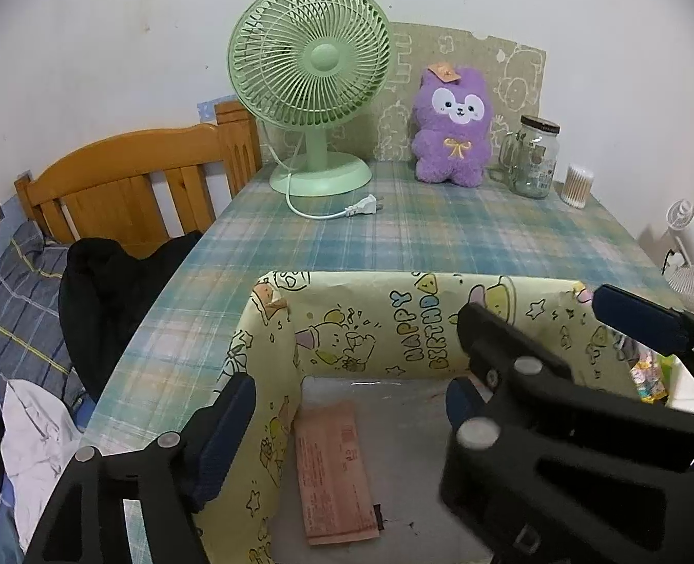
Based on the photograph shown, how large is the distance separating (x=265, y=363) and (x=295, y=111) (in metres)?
0.330

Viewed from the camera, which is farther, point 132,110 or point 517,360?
point 132,110

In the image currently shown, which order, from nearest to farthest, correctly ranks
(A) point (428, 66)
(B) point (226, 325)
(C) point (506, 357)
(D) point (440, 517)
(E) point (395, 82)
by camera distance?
1. (C) point (506, 357)
2. (D) point (440, 517)
3. (B) point (226, 325)
4. (A) point (428, 66)
5. (E) point (395, 82)

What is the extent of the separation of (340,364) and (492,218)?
33.6 cm

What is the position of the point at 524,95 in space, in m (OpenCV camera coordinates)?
(0.342, -0.367, 0.464)

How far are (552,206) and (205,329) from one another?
0.561 meters

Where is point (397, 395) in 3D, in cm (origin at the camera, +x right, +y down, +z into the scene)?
(3.4, 7.6, 20.2)

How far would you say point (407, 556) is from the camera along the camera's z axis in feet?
0.407

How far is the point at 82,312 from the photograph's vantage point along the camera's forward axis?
0.504 meters

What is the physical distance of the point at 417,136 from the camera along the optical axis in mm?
491

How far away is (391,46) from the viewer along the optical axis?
33.8cm

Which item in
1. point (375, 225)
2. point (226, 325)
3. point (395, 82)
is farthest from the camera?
point (395, 82)

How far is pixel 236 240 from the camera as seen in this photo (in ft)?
1.245

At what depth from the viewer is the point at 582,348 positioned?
0.143m

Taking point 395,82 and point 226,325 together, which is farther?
point 395,82

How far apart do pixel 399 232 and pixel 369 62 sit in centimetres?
23.2

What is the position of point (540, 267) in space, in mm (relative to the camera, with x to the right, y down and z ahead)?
(233, -20, 329)

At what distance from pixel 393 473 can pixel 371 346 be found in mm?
81

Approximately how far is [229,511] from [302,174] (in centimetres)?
47.9

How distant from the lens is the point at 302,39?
29.1cm

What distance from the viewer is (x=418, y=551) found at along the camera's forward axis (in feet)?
0.413

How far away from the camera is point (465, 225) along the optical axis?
0.399 m

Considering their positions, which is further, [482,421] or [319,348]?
[319,348]
